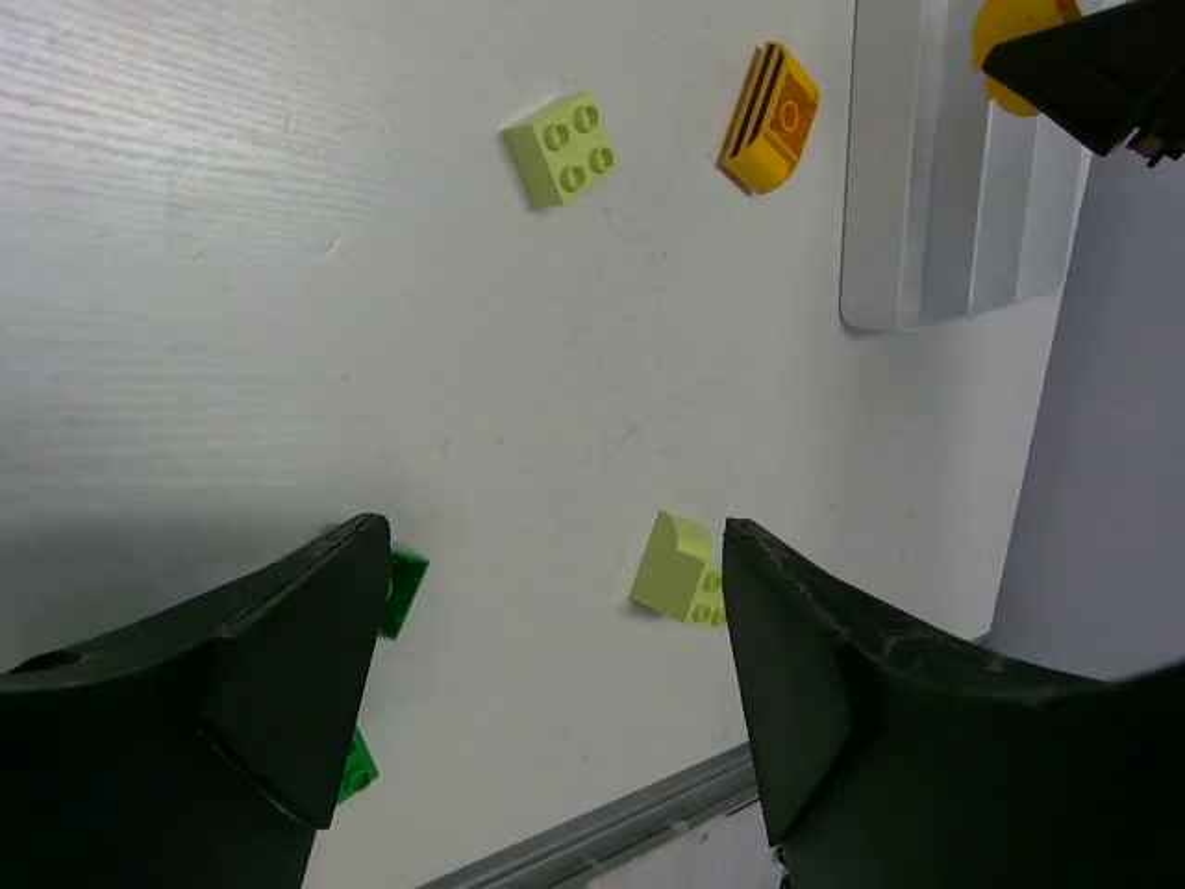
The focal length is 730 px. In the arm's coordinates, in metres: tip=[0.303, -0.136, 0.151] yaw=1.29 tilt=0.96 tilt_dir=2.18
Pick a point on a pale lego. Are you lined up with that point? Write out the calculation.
Pale lego: pixel (561, 149)
Spot straight below the gripper: (303, 441)
Gap right in the image ≈ 0.093 m
Gap up in the image ≈ 0.103 m
Image right, in the arm's axes = (cos(yaw), sin(yaw)) = (cos(1.29), sin(1.29)) = (0.277, 0.961)
Image up, in the arm's axes = (-sin(yaw), cos(yaw)) = (-0.961, 0.277)
Move = gap right · image right + gap up · image up = 0.093 · (0.277, 0.961) + 0.103 · (-0.961, 0.277) = (-0.073, 0.118) m
Target = tip + move = (0.303, -0.136) + (-0.073, 0.118) = (0.230, -0.018) m
Length of the move = √((-0.073)² + 0.118²) = 0.139 m
Lined up (within 0.02 m)? 0.139 ≥ 0.02, so no
